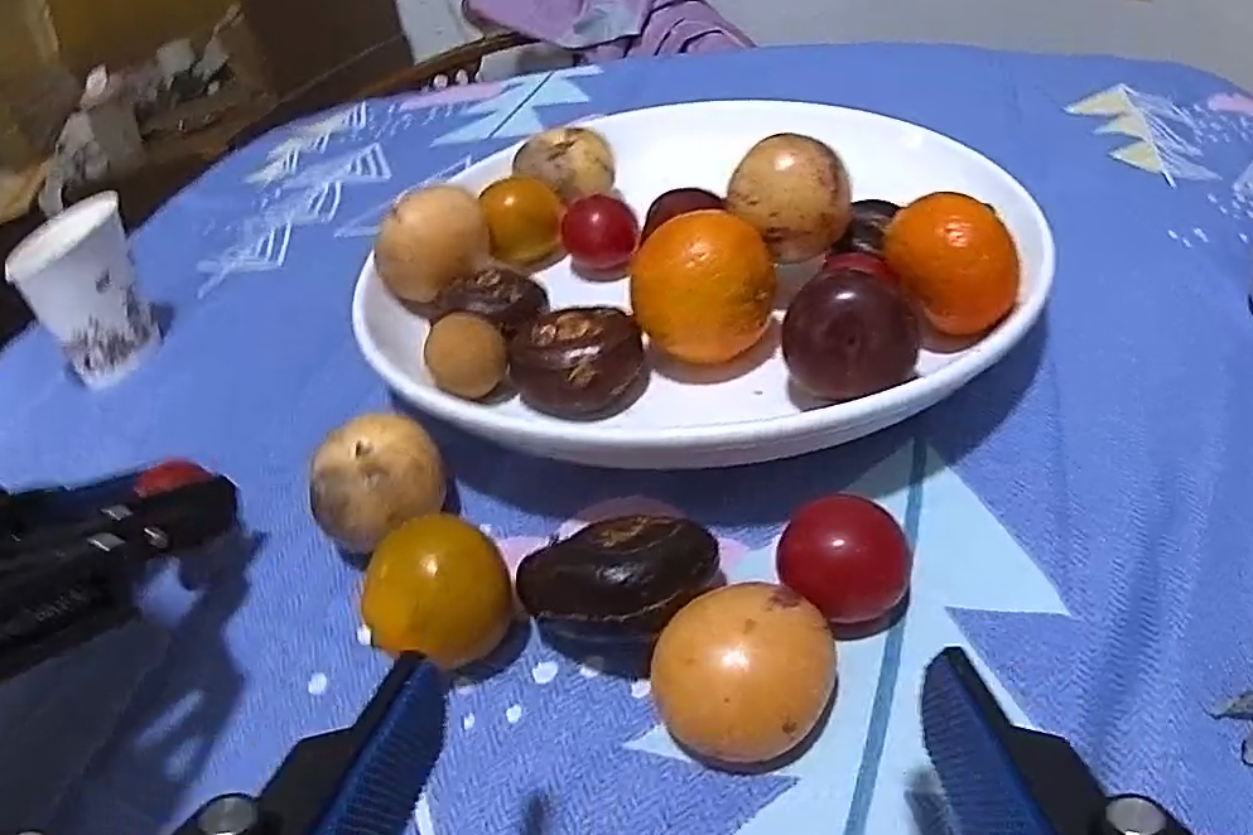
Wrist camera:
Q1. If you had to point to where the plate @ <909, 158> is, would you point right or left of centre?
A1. right

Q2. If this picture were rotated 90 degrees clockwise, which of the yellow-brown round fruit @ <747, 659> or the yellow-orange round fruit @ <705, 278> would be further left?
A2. the yellow-brown round fruit

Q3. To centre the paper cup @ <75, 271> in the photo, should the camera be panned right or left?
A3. left

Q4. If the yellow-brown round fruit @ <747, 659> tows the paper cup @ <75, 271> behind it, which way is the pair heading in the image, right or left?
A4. right

